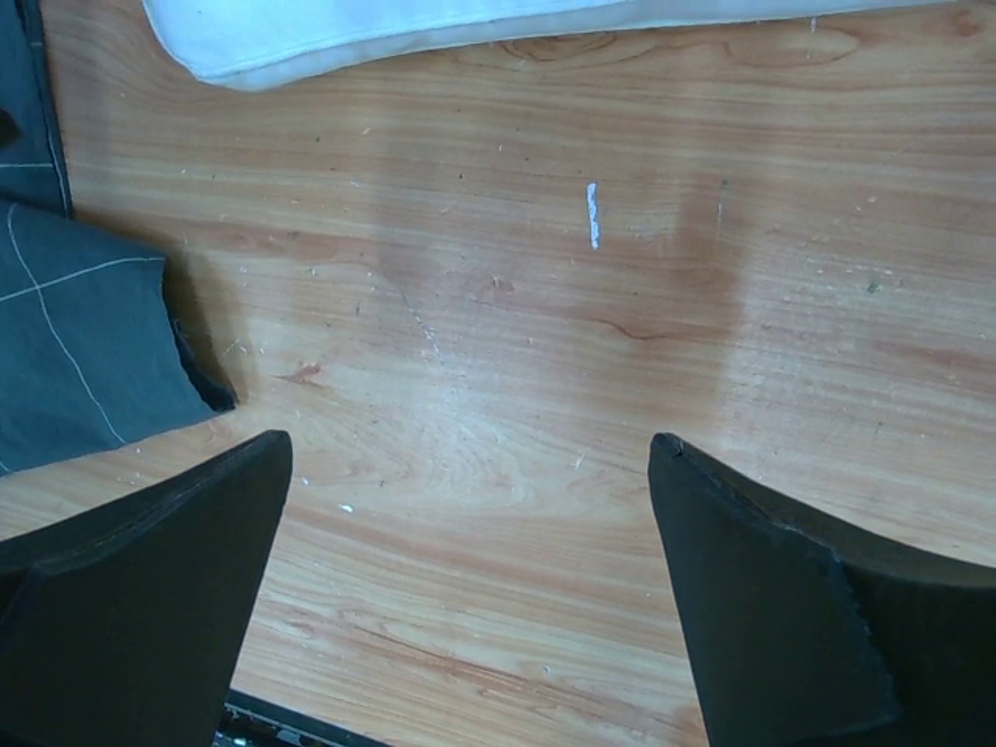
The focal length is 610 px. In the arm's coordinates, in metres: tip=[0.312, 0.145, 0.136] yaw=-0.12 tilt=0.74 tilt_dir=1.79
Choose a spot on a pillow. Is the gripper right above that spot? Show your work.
Pillow: at (388, 33)
Spot straight below the gripper: (557, 367)
Gap right in the image ≈ -0.045 m
Gap up in the image ≈ 0.117 m
Image right, in the arm's axes = (cos(yaw), sin(yaw)) = (cos(-0.12), sin(-0.12)) = (0.993, -0.120)
Image up, in the arm's axes = (-sin(yaw), cos(yaw)) = (0.120, 0.993)
Move = gap right · image right + gap up · image up = -0.045 · (0.993, -0.120) + 0.117 · (0.120, 0.993) = (-0.031, 0.122) m
Target = tip + move = (0.312, 0.145) + (-0.031, 0.122) = (0.281, 0.267) m
Distance to move = √((-0.031)² + 0.122²) = 0.126 m
Lined up (within 0.02 m)? 0.126 ≥ 0.02, so no
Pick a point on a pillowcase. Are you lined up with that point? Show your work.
Pillowcase: at (78, 343)
Spot straight below the gripper: (557, 367)
Gap right in the image ≈ -0.242 m
Gap up in the image ≈ 0.003 m
Image right, in the arm's axes = (cos(yaw), sin(yaw)) = (cos(-0.12), sin(-0.12)) = (0.993, -0.120)
Image up, in the arm's axes = (-sin(yaw), cos(yaw)) = (0.120, 0.993)
Move = gap right · image right + gap up · image up = -0.242 · (0.993, -0.120) + 0.003 · (0.120, 0.993) = (-0.240, 0.032) m
Target = tip + move = (0.312, 0.145) + (-0.240, 0.032) = (0.072, 0.177) m
Distance to move = √((-0.240)² + 0.032²) = 0.242 m
Lined up (within 0.02 m)? 0.242 ≥ 0.02, so no
